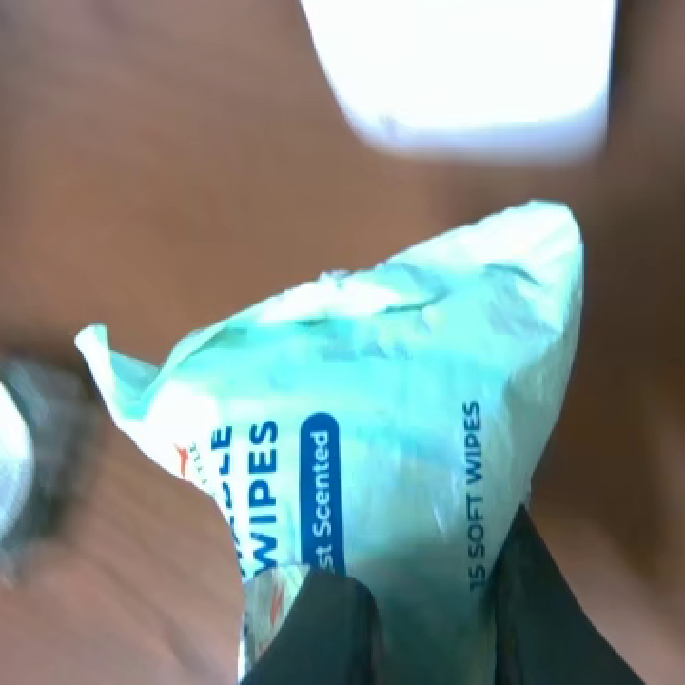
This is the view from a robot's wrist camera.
How far do I shift left or right to line up with the packet at (351, 410)? No need to be exact. -> 8 millimetres left.
Depth to the packet at (351, 410), please. No need to be exact. -> About 80 millimetres.
